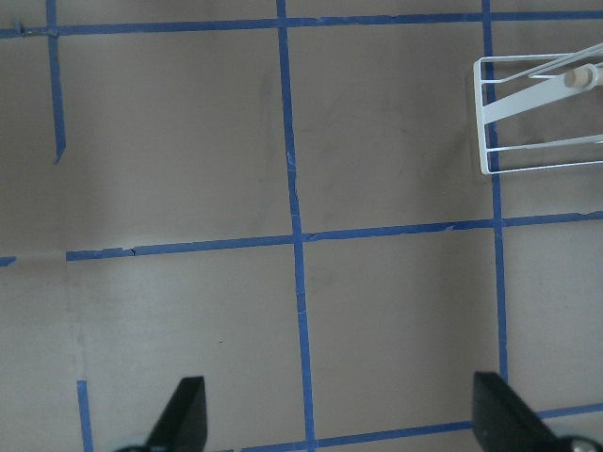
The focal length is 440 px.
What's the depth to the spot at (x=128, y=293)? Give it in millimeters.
about 479 millimeters

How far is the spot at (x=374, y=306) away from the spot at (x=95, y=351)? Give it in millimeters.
about 314 millimeters

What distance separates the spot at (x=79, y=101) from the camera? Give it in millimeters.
about 466 millimeters

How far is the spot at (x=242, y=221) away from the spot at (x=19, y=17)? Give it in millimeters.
about 317 millimeters

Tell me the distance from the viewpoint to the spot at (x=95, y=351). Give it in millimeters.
about 479 millimeters

